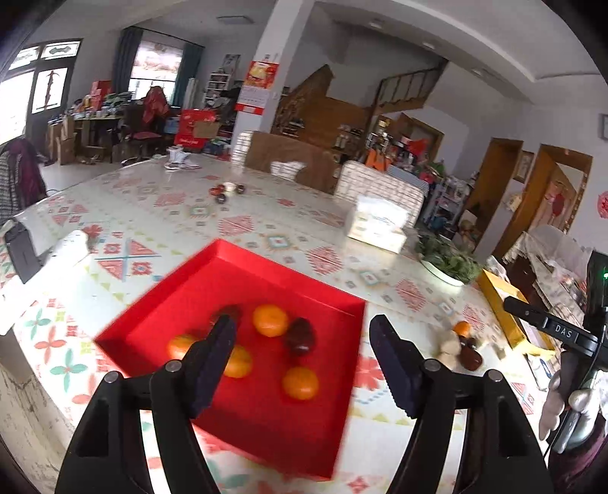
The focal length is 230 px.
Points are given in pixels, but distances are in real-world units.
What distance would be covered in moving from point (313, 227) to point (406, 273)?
23.9cm

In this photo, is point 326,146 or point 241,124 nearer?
point 241,124

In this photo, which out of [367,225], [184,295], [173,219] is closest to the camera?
[184,295]

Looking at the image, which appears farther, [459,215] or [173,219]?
[459,215]

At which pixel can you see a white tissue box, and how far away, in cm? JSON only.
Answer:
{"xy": [372, 225], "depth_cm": 52.2}

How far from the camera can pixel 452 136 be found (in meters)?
3.682

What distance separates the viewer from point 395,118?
12.890 ft

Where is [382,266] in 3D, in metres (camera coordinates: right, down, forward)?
(0.171, 0.021, 0.483)

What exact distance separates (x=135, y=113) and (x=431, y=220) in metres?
5.088

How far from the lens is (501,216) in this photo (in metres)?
2.273

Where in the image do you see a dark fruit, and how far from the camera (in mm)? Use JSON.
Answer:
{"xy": [470, 358], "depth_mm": 276}

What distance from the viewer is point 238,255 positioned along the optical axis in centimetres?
33.4

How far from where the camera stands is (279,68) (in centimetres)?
202.0

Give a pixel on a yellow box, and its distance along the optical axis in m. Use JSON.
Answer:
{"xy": [498, 309], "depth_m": 0.448}

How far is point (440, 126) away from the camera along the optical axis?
12.114ft

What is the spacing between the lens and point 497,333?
1.265ft

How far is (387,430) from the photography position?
18.7cm

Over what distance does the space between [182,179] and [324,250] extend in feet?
1.477

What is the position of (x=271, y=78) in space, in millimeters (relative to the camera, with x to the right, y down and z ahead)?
(-357, -1975, 2029)

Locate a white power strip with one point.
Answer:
[72,243]

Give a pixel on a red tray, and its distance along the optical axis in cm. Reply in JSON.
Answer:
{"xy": [198, 281], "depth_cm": 29.1}

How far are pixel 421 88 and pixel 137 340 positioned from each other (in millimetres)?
5471
